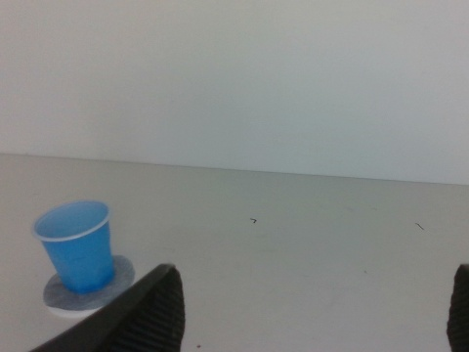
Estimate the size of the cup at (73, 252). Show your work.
Real size ≈ 8.5 cm
Edges: (69, 203), (77, 292)
Size in pixels = sqrt((77 - 69)^2 + (292 - 203)^2) = 89 px
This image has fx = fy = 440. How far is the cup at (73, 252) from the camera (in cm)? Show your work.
Depth = focal length * real size / size in pixels = 440 * 8.5 / 89 = 42.0 cm
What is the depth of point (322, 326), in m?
0.403
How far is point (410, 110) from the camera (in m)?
0.582
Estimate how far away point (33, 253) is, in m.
0.482
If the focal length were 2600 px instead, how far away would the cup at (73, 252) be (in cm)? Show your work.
Depth = focal length * real size / size in pixels = 2600 * 8.5 / 89 = 248.3 cm
